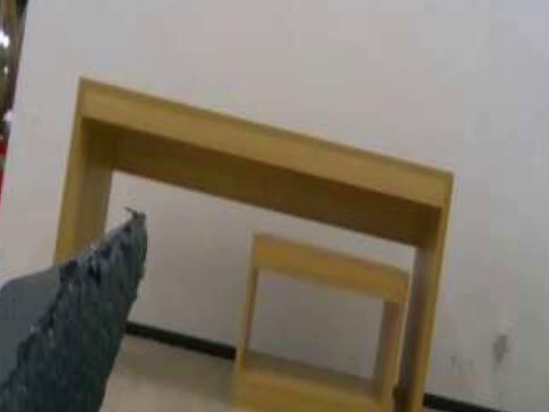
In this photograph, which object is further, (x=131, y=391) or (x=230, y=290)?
(x=230, y=290)

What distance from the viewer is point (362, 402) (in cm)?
191.8

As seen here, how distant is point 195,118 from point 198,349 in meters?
0.92

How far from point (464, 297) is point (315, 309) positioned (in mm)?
695

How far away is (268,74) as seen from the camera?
2.51 meters

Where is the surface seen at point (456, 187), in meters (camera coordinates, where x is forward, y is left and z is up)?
(2.469, -0.840, 0.063)

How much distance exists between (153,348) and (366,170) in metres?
1.09

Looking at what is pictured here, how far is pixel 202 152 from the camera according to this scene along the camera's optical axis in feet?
6.65

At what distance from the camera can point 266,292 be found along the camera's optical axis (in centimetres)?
247.9

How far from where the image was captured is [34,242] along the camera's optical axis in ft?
8.32

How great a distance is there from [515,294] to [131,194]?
1.79m

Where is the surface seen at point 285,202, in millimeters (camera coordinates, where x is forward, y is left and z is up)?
(2201, -47, 8)

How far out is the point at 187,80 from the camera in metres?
2.52

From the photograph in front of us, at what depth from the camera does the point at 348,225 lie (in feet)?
7.35

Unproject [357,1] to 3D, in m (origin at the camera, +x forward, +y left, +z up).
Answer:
(2.497, -0.377, 0.693)

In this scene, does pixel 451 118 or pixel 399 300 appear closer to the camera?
pixel 399 300

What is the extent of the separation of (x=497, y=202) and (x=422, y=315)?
0.83 meters

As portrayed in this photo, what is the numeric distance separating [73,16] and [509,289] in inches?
86.03

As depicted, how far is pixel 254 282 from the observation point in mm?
2008

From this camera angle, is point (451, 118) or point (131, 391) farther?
point (451, 118)

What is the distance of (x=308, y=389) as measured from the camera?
1.92m
